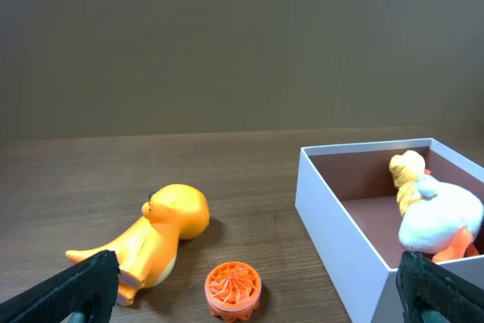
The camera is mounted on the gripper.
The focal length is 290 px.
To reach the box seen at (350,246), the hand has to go right.
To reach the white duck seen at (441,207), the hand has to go right.
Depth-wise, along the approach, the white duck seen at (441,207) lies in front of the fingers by 18.4 cm.
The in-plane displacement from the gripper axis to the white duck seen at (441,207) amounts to 19.3 cm to the right and 10.6 cm down.
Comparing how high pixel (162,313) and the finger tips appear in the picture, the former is lower.
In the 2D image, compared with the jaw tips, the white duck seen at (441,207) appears higher.
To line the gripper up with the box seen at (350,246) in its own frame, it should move 7.8 cm to the right and 10.3 cm down.
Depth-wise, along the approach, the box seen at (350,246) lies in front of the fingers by 12.2 cm.
